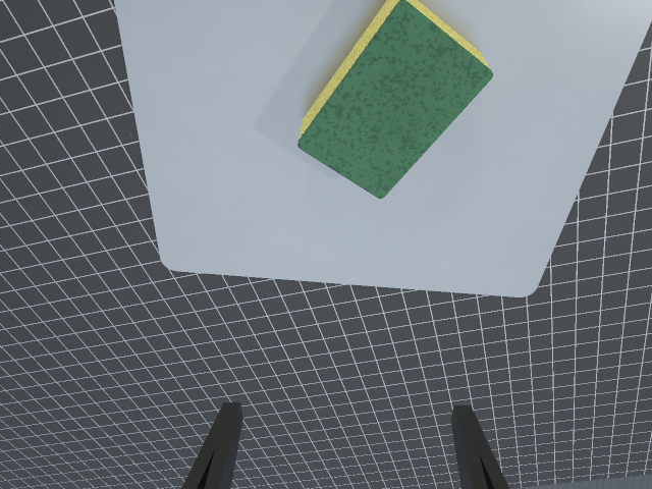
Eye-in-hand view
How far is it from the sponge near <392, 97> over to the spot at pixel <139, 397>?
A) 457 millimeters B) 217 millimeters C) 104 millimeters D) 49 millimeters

A) 457 millimeters

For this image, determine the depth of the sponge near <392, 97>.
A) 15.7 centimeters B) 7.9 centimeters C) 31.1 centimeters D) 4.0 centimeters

C) 31.1 centimeters

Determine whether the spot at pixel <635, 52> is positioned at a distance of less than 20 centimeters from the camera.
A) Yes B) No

B) No

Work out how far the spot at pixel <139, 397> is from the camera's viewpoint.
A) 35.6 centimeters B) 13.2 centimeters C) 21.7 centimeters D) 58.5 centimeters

D) 58.5 centimeters

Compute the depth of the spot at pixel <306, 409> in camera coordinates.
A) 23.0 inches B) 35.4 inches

A) 23.0 inches

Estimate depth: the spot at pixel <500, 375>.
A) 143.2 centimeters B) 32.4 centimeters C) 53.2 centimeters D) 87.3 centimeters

C) 53.2 centimeters

